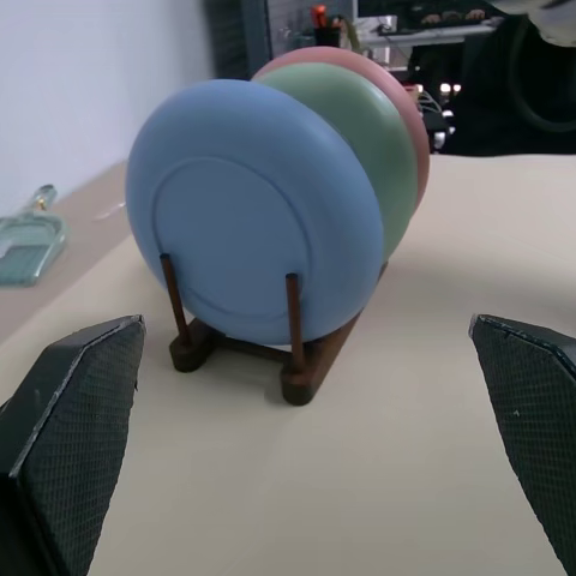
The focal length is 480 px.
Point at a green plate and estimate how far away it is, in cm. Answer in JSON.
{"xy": [337, 93], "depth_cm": 30.7}
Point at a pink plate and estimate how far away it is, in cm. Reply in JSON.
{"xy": [327, 54], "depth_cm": 34.2}
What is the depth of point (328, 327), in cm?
31.8
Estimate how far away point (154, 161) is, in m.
0.300
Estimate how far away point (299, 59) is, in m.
0.341
